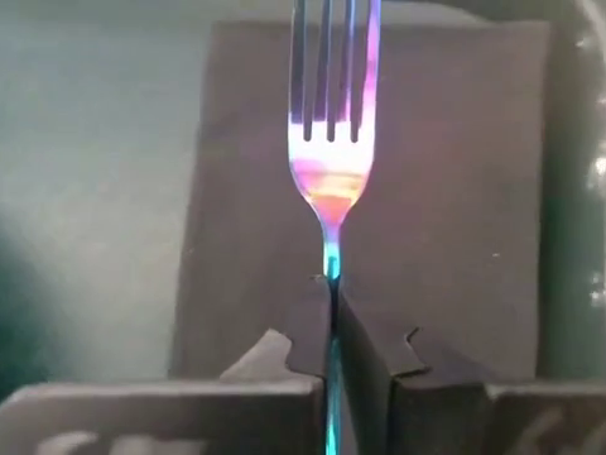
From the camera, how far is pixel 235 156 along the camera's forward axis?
142 mm

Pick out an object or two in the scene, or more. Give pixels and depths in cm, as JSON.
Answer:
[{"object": "fork", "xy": [332, 120], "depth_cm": 10.9}]

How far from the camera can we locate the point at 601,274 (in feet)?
0.414

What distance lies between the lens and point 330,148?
108 millimetres

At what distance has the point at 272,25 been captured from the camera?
144 millimetres

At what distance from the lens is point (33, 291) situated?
14.6 cm

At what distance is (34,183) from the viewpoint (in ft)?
0.490

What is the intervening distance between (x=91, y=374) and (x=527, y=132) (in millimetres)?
171

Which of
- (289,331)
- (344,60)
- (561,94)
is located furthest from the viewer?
(561,94)

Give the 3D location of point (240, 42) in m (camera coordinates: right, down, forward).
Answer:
(-0.022, -0.065, 0.145)

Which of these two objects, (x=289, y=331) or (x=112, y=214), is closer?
(x=289, y=331)

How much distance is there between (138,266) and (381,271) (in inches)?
3.33

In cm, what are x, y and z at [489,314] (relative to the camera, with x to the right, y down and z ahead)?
(6.1, 2.8, 13.4)

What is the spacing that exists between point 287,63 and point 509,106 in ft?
0.253

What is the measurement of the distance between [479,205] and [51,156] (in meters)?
0.153

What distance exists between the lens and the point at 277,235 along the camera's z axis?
139 millimetres

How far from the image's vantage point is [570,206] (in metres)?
0.132
